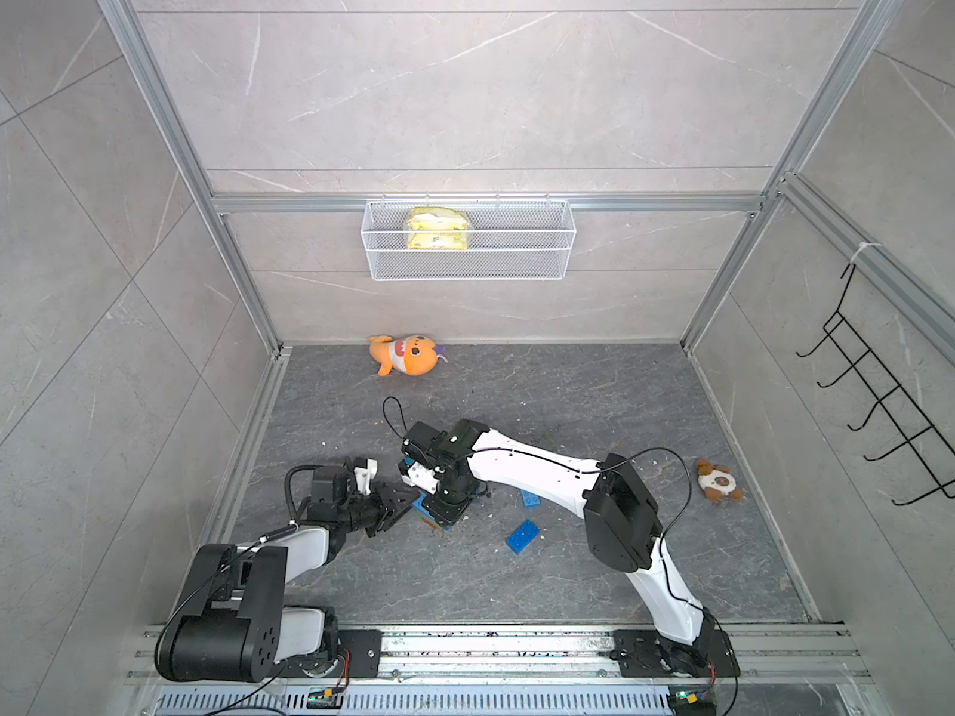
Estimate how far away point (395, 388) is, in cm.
113.4
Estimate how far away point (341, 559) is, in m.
0.860
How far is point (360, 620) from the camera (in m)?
0.792
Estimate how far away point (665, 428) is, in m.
1.057
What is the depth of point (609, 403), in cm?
110.0
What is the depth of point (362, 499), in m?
0.804
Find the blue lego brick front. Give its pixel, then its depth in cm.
(523, 535), 86.8 cm
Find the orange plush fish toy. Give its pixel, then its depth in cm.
(415, 355), 108.5 cm
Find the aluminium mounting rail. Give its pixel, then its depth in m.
(437, 647), 0.774 m
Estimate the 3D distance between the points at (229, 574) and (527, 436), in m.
0.699
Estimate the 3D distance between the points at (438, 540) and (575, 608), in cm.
28.5
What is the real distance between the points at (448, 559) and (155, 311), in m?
0.721
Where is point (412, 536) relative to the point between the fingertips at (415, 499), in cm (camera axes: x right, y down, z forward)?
-0.8, 7.8, 0.7
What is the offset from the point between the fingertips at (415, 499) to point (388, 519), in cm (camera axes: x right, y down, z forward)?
-4.2, 1.8, -7.6
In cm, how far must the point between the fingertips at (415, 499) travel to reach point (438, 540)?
9.6
